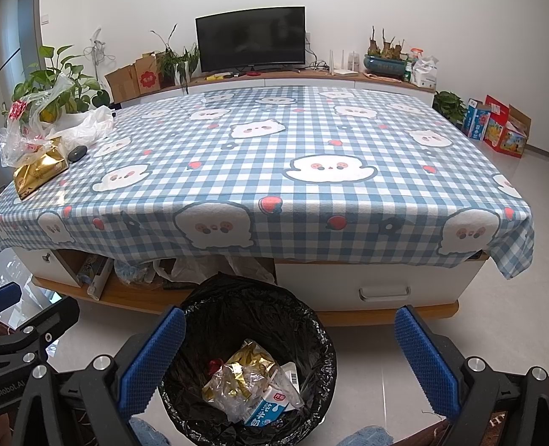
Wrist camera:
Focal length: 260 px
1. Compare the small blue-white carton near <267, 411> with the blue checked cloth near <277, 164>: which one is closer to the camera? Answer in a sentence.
Of the small blue-white carton near <267, 411> and the blue checked cloth near <277, 164>, the one in front from the camera's view is the blue checked cloth.
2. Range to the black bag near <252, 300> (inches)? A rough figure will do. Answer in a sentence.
From the viewpoint of this photo, the black bag near <252, 300> is 17 inches away.
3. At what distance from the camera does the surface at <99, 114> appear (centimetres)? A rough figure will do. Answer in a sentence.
From where the picture was taken, the surface at <99, 114> is about 58 centimetres away.
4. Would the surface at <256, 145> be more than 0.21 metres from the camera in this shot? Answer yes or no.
yes
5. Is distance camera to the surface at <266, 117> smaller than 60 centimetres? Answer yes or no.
yes
